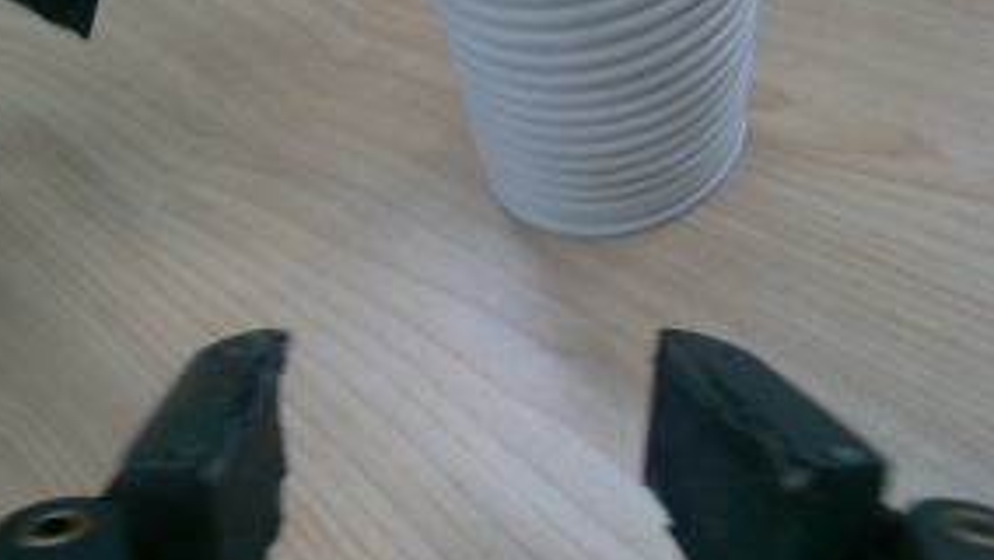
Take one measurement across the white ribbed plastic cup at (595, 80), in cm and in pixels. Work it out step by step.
Real size ≈ 6.7 cm
Opposite edges: (460, 80), (747, 80)
Apparent size = 747 - 460 = 287 px
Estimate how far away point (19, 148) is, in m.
0.30
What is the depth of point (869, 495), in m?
0.07
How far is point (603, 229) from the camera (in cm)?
19.8
